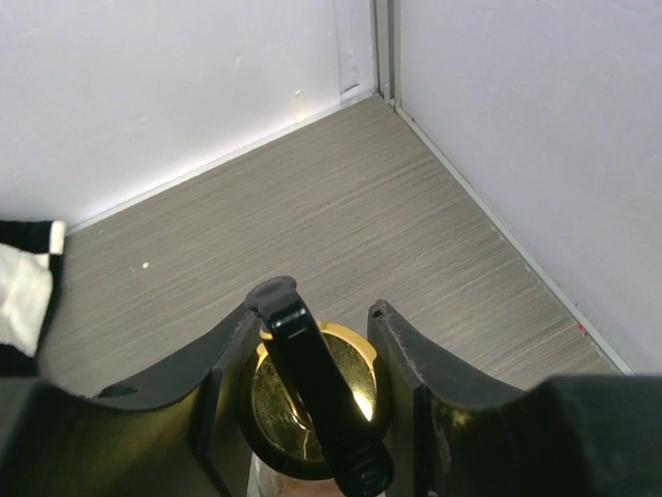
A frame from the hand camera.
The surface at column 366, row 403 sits 10.2 centimetres from the camera.
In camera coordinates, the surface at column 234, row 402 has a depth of 9.2 centimetres.
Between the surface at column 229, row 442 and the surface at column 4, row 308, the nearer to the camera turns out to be the surface at column 229, row 442.
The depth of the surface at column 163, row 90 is 54.3 centimetres.
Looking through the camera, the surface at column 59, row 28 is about 44.7 centimetres away.
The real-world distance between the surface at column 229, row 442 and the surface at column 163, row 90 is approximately 54.4 centimetres.
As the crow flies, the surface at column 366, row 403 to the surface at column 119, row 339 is 48.6 centimetres.
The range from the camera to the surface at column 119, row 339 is 51.1 centimetres.
